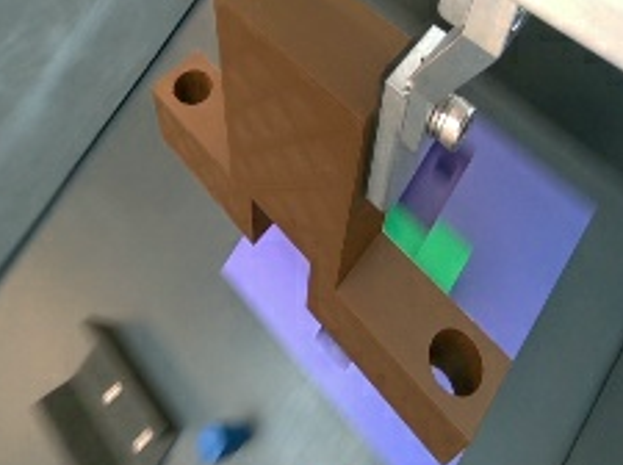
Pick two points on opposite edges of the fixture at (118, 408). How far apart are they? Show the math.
Real span ≈ 9.5 cm
Endpoints: (62, 446), (149, 388)
Span in pixels = √((149 - 62)² + (446 - 388)²) = 105 px
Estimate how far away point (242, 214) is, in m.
0.19
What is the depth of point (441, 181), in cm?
40.9
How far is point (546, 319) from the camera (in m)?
0.39
